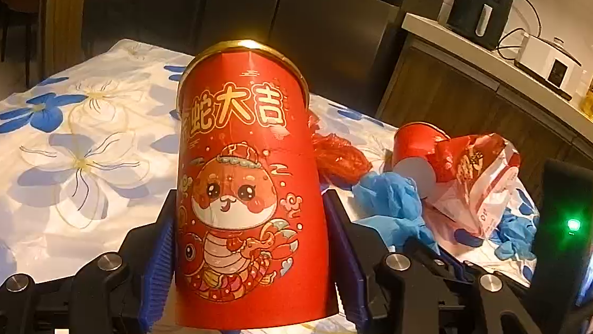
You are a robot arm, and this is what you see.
Compared with the spot now at the image centre, does the floral cloth located at (67, 165) slip out of the picture later or earlier when the camera turns left?
Options: earlier | later
Answer: later
Hit the floral cloth located at (67, 165) from its right side, as seen in the image: would it move toward the picture's middle?
Options: yes | no
Answer: no
